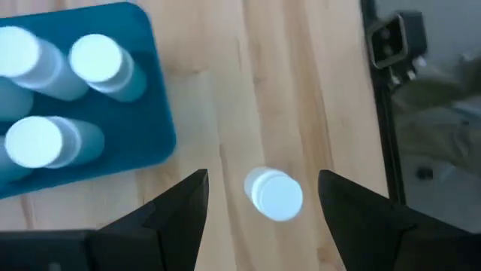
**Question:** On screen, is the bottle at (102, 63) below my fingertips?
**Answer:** No.

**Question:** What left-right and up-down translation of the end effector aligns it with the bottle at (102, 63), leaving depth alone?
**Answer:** It needs 11.3 cm to the left and 4.6 cm up.

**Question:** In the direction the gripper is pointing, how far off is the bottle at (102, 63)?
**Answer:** The bottle at (102, 63) is 8.8 cm ahead.

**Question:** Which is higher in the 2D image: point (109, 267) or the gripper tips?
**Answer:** The gripper tips are higher in the 2D image.

